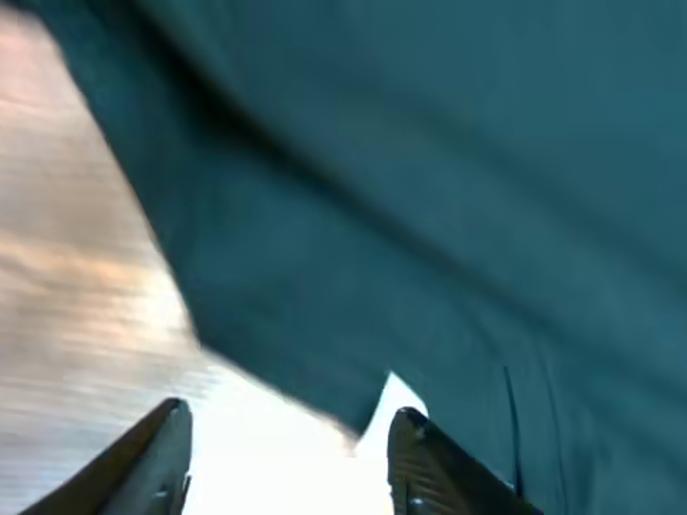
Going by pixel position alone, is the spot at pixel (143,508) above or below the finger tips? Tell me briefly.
The spot at pixel (143,508) appears below the finger tips in the image.
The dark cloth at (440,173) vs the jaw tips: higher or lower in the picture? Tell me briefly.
The dark cloth at (440,173) is higher in the picture.
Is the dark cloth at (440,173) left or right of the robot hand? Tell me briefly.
To reach the dark cloth at (440,173), the hand has to go right.
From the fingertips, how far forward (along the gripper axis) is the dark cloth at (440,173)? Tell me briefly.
The axial distance from the jaws to the dark cloth at (440,173) is 133mm.
